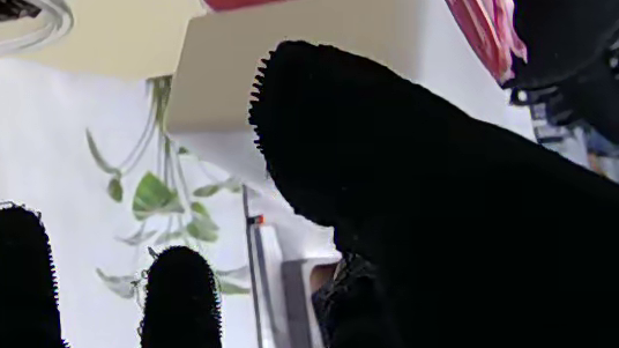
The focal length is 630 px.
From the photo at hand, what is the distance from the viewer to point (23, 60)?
0.757 metres

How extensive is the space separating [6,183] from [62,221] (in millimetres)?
118

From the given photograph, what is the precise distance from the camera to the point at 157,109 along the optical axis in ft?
3.454

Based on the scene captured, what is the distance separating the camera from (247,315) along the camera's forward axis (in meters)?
1.185

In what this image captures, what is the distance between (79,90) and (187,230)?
1.081 ft

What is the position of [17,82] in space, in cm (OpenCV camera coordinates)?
(-36.7, -11.3, 74.1)

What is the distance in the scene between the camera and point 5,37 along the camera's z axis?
24.0 centimetres

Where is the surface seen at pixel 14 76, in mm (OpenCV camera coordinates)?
(-371, -121, 738)

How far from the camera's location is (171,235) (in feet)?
3.469

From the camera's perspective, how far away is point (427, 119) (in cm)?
7.1

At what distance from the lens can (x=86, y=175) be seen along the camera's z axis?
0.861 m

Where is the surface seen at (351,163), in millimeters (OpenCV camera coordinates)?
(4, -1, 71)

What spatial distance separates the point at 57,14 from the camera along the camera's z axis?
0.204m

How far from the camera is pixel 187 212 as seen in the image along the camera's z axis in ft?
3.573
